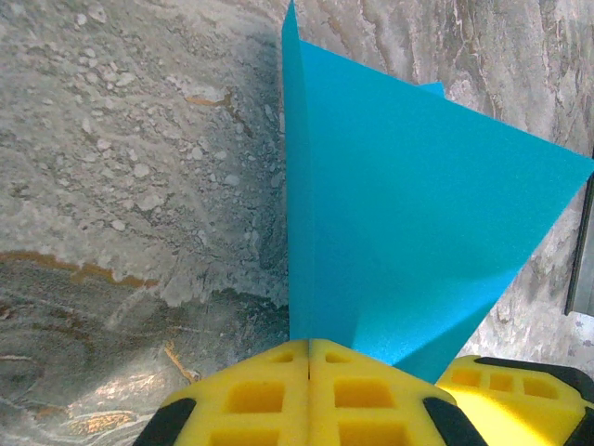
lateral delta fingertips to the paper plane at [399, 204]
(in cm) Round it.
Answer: right by 3 centimetres
